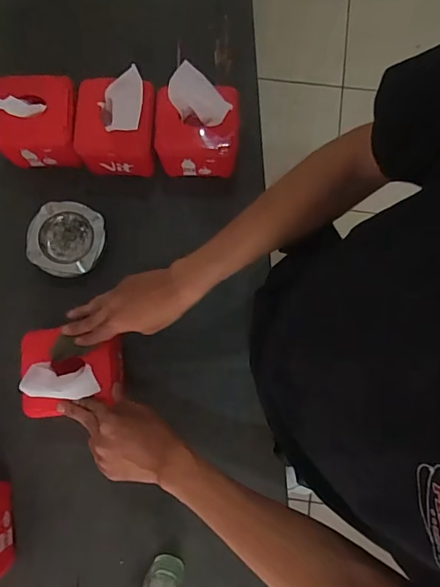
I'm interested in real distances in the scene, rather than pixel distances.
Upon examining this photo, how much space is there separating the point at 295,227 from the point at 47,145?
420 mm

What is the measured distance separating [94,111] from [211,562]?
71.3cm

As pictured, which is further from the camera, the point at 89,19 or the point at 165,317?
the point at 89,19

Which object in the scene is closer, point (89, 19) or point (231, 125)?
point (231, 125)

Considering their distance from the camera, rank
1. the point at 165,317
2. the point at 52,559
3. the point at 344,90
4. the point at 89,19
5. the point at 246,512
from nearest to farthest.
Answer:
the point at 246,512
the point at 165,317
the point at 52,559
the point at 89,19
the point at 344,90

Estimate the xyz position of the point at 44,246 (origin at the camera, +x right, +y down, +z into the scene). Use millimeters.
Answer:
(-276, -74, 676)

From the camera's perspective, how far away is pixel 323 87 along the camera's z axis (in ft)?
5.260

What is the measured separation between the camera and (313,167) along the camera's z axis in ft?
1.518

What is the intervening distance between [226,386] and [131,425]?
0.195m

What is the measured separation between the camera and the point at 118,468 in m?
0.510

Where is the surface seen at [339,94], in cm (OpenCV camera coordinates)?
(44.4, -74.1, 159.6)

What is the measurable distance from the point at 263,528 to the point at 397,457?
0.200 m

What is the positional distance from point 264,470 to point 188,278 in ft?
1.062

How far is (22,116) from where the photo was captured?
0.646m

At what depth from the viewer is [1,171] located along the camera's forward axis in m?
0.739

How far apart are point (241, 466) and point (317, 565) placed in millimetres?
274

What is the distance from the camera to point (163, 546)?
61.3cm

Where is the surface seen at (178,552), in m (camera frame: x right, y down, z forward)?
(-0.059, 0.369, 0.612)

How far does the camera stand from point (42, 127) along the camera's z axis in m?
0.654

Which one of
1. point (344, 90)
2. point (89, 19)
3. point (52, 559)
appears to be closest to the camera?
point (52, 559)

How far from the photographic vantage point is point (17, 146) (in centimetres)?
66.2

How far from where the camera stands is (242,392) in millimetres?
663

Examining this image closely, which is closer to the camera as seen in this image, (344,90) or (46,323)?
(46,323)
